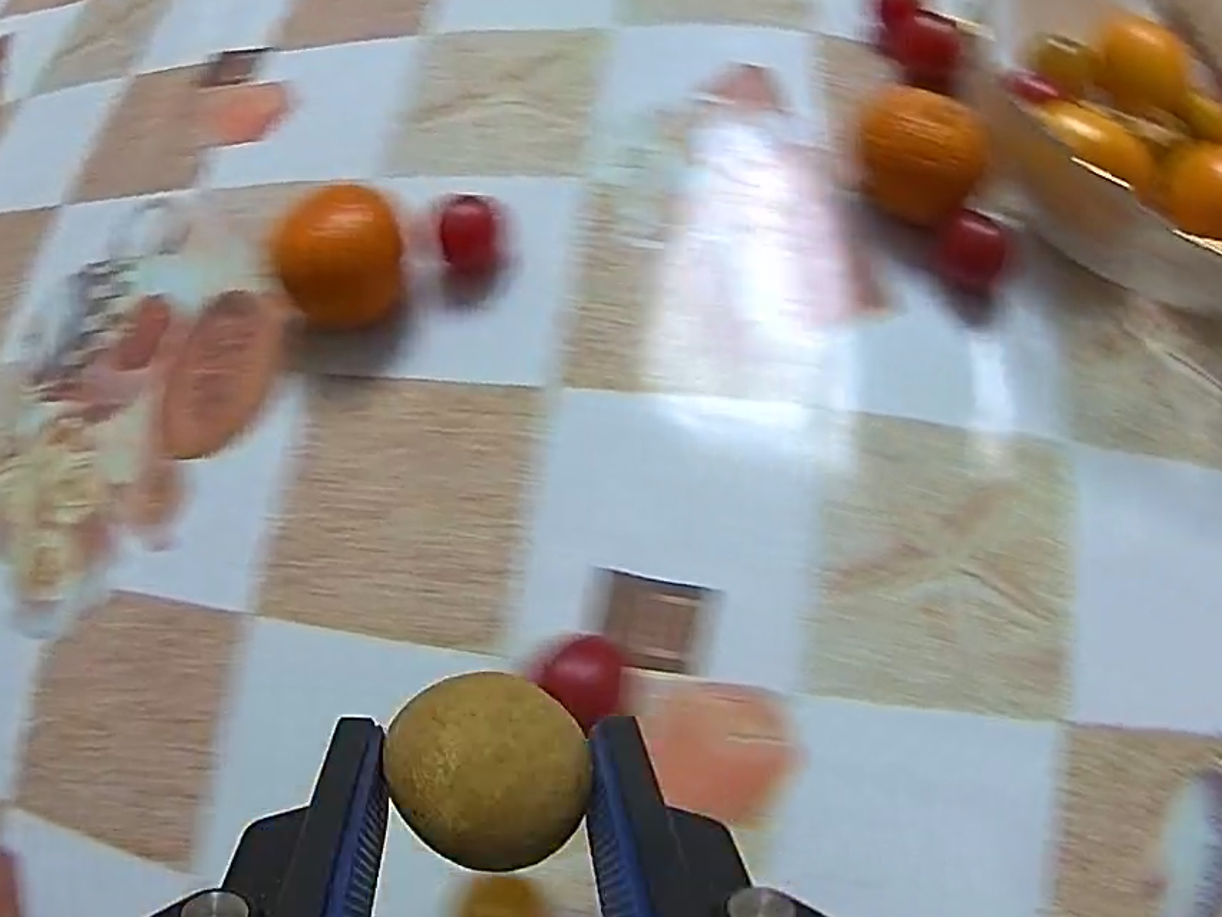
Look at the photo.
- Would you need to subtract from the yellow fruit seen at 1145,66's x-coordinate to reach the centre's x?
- yes
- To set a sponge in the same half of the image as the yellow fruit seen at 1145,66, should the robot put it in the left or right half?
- right
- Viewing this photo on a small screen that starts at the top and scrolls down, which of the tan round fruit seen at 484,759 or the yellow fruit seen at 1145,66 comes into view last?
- the tan round fruit
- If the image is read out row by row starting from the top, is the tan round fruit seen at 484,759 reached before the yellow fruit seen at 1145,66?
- no
